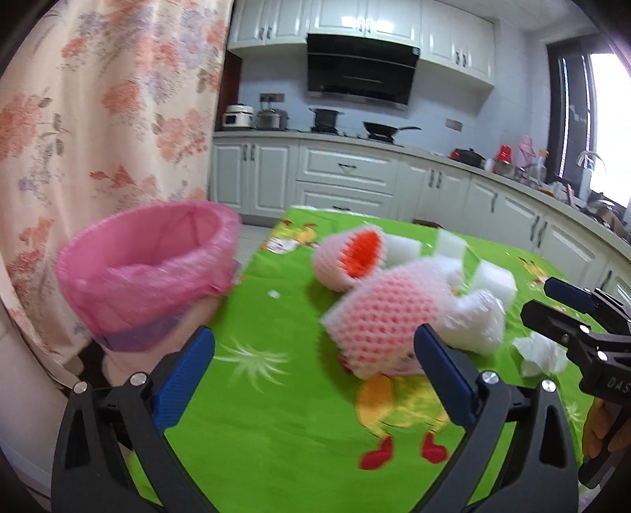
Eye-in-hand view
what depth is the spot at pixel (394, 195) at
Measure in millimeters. 1686 millimeters.
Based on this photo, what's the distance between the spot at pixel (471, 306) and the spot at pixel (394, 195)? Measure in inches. 64.1 inches.
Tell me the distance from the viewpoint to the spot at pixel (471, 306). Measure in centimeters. 20.4 centimeters.
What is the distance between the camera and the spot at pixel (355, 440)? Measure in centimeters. 14.4 centimeters.
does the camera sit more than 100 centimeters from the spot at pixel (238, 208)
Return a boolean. True
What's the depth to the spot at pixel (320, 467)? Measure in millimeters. 124 millimeters.
